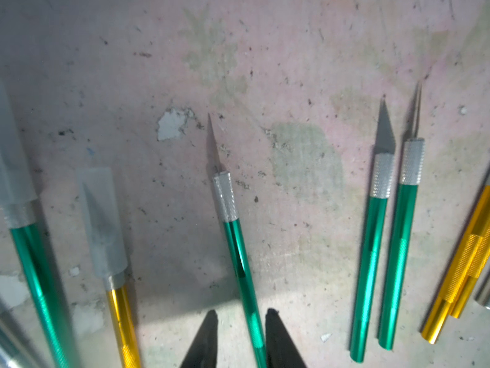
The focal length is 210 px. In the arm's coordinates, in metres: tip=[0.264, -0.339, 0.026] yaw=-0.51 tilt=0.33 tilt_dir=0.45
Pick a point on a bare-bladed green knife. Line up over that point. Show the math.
Bare-bladed green knife: pixel (233, 241)
Going straight down, the gripper lands at: (238, 298)
Error right in the picture ≈ -0.002 m
Error up in the picture ≈ 0.029 m
Picture right, in the arm's axes = (cos(yaw), sin(yaw)) = (cos(-0.51), sin(-0.51)) = (0.873, -0.488)
Picture up, in the arm's axes = (-sin(yaw), cos(yaw)) = (0.488, 0.873)
Move = error right · picture right + error up · picture up = -0.002 · (0.873, -0.488) + 0.029 · (0.488, 0.873) = (0.012, 0.026) m
Target = tip + move = (0.264, -0.339) + (0.012, 0.026) = (0.276, -0.313) m
Length of the move = √(0.012² + 0.026²) = 0.029 m
Lined up to begin with (within 0.02 m)? 0.029 ≥ 0.02, so no
